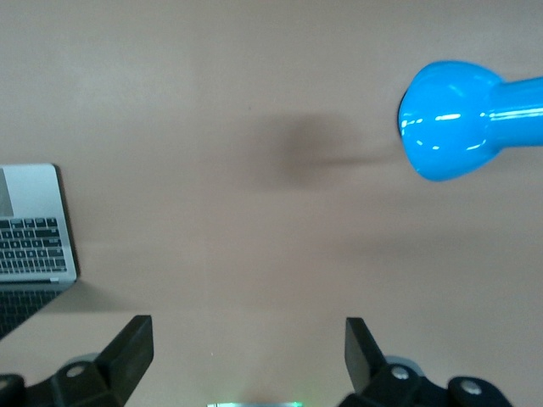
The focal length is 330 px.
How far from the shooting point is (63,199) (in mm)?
558

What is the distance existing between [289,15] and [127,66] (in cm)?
26.5

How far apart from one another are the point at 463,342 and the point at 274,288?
0.396 meters

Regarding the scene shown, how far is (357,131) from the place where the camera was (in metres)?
0.544

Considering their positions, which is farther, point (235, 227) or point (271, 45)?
point (235, 227)

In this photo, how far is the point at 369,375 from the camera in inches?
4.49

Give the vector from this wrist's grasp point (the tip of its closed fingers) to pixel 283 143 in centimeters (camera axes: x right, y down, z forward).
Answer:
(2.8, -16.1, 38.3)

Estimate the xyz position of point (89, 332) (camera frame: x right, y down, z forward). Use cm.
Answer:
(-35.5, 24.7, 62.7)

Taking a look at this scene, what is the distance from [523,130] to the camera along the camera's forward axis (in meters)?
0.254

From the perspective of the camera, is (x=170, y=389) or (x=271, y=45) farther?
(x=170, y=389)

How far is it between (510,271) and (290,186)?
44.6 cm

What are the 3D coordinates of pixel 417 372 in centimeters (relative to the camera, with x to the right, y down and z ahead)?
(4.6, 5.4, 10.4)

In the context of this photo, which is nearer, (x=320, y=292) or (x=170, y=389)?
(x=320, y=292)

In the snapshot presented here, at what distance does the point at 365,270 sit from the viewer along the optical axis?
60.5 cm

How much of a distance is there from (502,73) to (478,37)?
0.232 feet

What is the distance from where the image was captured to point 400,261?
0.601 m

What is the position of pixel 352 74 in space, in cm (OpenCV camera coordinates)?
(12.6, -20.9, 52.3)

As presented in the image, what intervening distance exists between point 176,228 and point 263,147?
0.680 ft

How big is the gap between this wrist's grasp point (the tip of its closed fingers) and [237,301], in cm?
47.0

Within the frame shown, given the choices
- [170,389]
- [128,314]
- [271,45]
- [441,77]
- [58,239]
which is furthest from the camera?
[170,389]

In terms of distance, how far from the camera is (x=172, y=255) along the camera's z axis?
1.934 feet

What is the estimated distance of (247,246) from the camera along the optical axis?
0.589 metres

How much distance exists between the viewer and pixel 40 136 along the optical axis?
535 mm

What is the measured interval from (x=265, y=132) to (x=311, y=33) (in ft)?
0.550

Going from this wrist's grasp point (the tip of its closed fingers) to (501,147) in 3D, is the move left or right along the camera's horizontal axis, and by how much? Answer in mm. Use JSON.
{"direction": "right", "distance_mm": 209}

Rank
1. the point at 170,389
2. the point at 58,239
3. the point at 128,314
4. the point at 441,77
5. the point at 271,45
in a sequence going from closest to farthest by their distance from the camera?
the point at 441,77 < the point at 271,45 < the point at 58,239 < the point at 128,314 < the point at 170,389

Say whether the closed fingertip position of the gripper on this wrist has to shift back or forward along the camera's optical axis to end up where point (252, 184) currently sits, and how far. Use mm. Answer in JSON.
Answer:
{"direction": "forward", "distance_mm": 398}
